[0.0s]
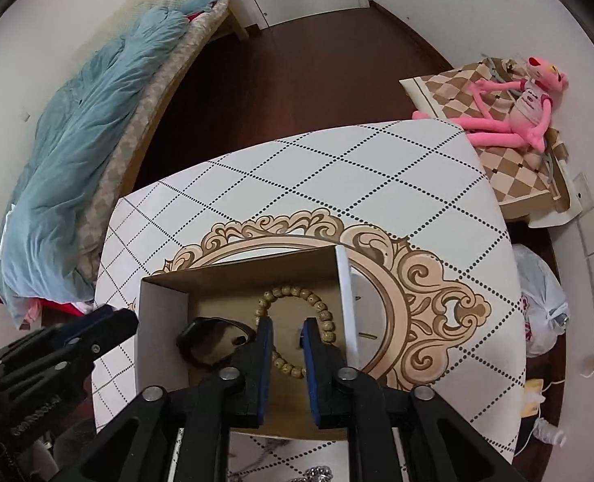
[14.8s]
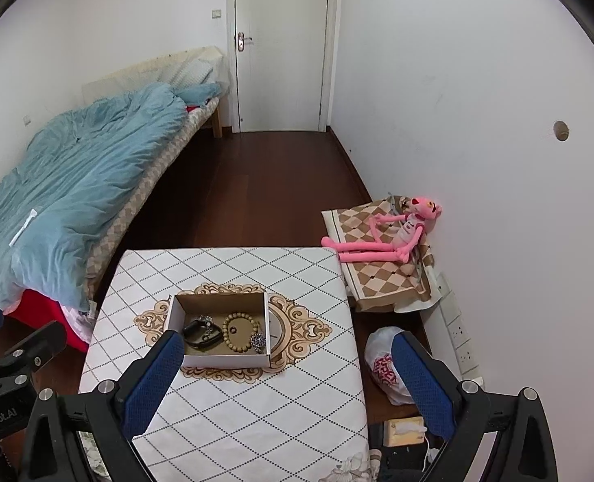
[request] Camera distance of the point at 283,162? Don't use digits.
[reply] One thousand eight hundred ninety-one millimetres
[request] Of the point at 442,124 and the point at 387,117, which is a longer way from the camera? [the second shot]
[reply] The point at 387,117
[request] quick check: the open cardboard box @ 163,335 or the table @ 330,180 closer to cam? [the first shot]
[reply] The open cardboard box
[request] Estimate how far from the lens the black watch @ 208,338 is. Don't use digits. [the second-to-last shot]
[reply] Two hundred twenty-six millimetres
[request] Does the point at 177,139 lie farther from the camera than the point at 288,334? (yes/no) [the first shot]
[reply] Yes
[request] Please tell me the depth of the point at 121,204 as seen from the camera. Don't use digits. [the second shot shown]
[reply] Six hundred ninety-eight millimetres
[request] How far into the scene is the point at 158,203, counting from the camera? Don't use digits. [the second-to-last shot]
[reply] Three hundred thirty-two millimetres
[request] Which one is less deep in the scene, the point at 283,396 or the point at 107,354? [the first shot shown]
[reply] The point at 283,396
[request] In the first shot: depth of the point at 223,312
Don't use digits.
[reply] Two hundred thirty-three millimetres
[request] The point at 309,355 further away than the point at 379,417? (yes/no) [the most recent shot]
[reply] No
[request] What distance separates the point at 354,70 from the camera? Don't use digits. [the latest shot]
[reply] One thousand four hundred sixty millimetres
